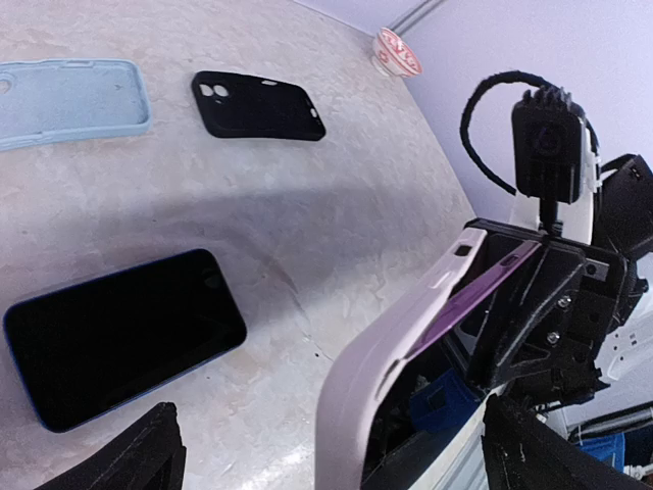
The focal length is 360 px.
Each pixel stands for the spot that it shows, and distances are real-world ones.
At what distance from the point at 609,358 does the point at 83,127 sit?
0.65 meters

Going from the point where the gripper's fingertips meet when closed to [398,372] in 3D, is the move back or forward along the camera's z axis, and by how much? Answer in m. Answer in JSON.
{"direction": "back", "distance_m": 0.027}

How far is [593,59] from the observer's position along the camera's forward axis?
19.54 inches

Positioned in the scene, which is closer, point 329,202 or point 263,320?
point 263,320

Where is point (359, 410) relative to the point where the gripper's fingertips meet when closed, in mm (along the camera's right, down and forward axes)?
(5, -20, -32)

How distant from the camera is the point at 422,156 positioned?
1.910 feet

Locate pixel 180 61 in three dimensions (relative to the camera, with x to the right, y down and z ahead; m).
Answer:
(-0.143, -0.178, 0.298)

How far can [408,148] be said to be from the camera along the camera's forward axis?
0.55 metres

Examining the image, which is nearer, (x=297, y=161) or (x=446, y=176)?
(x=297, y=161)

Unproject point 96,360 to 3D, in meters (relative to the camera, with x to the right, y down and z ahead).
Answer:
(-0.125, 0.062, 0.161)

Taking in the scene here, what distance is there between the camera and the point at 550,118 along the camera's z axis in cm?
13.0

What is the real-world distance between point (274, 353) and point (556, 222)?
20.4 cm

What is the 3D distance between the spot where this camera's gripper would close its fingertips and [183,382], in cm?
14.0

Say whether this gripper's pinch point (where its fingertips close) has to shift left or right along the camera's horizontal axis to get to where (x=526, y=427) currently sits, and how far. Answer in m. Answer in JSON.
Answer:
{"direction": "right", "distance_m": 0.047}

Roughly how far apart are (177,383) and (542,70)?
30.50 inches

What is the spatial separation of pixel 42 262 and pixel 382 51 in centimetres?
61.2

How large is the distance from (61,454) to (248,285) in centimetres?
17.3

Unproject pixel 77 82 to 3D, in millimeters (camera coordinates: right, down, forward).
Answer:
(-196, -128, 214)

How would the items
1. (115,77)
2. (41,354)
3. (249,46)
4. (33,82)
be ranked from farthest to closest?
(249,46) → (115,77) → (33,82) → (41,354)

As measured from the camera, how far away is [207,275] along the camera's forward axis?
23.1 cm

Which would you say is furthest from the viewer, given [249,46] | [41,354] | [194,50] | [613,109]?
[613,109]

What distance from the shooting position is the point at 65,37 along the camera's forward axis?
21.6cm

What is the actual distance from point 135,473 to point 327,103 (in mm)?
447

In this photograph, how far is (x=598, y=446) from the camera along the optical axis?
0.54 meters

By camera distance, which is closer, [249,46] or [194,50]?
[194,50]

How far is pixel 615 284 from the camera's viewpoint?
148 millimetres

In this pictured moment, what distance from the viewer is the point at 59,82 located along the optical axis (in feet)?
0.67
